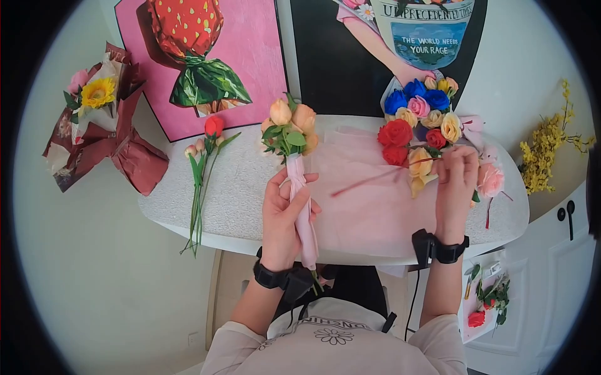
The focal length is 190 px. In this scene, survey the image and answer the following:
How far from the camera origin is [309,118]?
0.881 feet

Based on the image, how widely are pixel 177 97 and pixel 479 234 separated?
2.867 ft

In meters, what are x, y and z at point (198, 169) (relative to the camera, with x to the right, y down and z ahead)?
(-0.277, -0.055, 0.431)

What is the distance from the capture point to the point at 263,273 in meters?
0.267

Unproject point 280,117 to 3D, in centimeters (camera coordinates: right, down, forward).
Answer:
(-3.6, -9.8, 24.1)

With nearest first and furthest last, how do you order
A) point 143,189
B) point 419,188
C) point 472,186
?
point 472,186
point 419,188
point 143,189

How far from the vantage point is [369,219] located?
0.354 metres

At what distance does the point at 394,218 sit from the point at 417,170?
107mm

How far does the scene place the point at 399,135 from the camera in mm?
359

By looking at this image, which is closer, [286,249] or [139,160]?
[286,249]

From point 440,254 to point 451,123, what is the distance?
30.6cm

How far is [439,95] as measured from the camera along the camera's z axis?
12.68 inches

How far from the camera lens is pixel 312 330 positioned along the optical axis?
25.0cm

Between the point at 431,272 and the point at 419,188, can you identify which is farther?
the point at 419,188

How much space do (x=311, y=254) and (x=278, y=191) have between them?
0.380 ft

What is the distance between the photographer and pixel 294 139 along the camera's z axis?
265 millimetres

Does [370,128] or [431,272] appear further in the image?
[370,128]

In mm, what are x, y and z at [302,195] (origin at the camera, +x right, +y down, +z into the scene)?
(-8, 7, 282)

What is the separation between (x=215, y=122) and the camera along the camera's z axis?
0.438 meters

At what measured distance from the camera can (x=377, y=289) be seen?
0.575m

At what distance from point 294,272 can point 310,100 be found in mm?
404

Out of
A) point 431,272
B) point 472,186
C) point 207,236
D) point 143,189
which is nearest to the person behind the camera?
point 472,186

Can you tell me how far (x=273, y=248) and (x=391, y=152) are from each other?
0.316 m
